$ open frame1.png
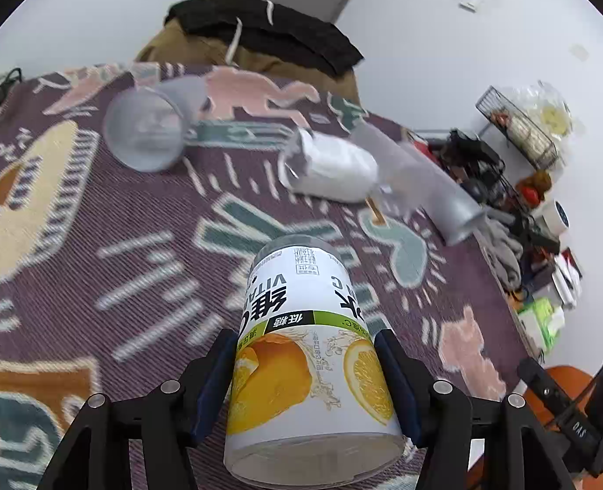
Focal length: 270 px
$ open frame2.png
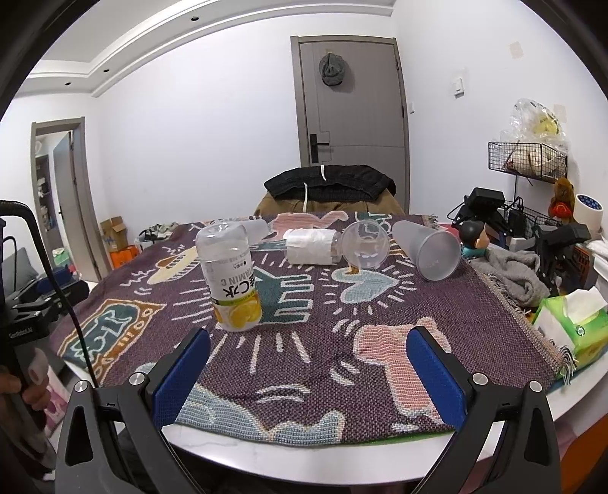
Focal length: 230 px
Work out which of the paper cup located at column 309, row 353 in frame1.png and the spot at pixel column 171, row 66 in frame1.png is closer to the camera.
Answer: the paper cup located at column 309, row 353 in frame1.png
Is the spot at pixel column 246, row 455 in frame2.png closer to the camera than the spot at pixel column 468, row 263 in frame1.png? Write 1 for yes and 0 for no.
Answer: 1
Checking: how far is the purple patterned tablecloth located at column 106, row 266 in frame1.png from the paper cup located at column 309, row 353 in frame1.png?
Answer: 6.8in
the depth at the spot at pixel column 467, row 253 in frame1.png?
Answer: 15.5in
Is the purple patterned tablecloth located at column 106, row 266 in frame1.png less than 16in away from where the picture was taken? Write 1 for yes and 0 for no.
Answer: 1
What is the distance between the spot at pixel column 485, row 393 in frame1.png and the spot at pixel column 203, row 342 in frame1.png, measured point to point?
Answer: 12.7in
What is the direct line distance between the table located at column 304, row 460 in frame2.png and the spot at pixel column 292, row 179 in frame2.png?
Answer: 34.3in
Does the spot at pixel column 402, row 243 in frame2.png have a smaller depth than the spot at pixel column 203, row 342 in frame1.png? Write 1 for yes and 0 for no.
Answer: 0
